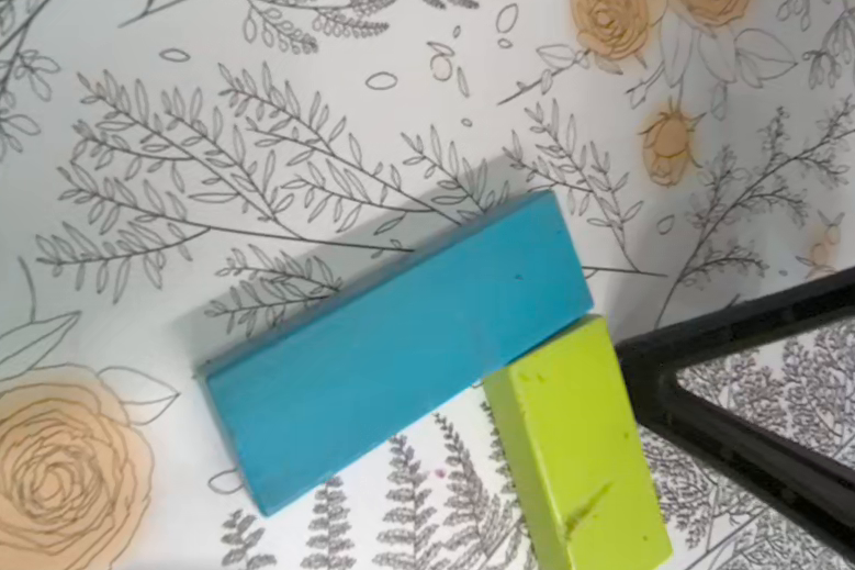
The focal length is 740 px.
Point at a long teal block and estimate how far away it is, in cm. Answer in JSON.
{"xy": [312, 392], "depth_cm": 14.9}
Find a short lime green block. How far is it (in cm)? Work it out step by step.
Location: (561, 406)
Edge pixels: (517, 487), (643, 449)
Apparent size = √((643 - 517)² + (487 - 449)²) = 132 px
Physical size ≈ 3.2 cm
Distance = focal length × physical size / apparent size = 740 × 3.2 / 132 = 17.9 cm
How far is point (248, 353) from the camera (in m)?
0.146
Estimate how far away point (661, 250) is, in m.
0.205
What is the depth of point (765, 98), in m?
0.224
